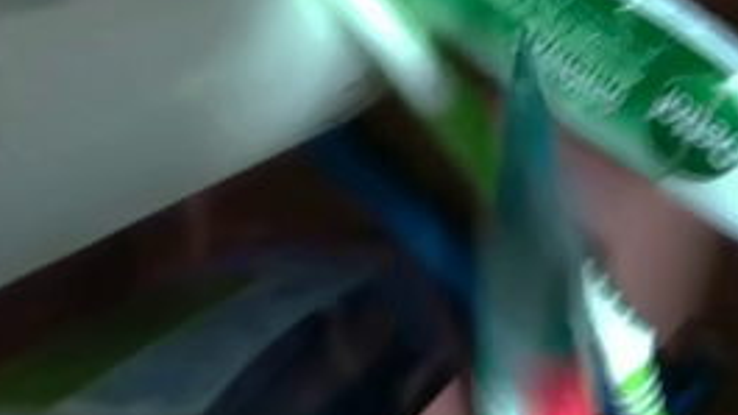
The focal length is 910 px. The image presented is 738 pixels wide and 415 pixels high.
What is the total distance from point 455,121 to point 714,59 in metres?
0.05

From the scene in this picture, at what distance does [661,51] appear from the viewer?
143 millimetres

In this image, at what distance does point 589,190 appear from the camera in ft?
0.67

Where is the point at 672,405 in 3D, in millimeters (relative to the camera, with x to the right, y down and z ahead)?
(71, 47, 208)

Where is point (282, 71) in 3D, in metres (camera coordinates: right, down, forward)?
(-0.014, -0.023, 0.157)

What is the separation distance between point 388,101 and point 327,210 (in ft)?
0.11

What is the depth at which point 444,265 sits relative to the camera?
0.703 feet

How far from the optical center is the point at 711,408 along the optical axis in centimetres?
20.6

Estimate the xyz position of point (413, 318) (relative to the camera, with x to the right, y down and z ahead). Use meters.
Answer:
(0.011, 0.025, 0.214)

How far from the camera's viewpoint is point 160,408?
150 mm

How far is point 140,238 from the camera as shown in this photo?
10.18 inches

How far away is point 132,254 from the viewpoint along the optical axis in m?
0.26

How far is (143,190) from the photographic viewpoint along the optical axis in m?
0.14

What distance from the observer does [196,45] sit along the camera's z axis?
0.14m

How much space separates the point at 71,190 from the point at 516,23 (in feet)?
0.24
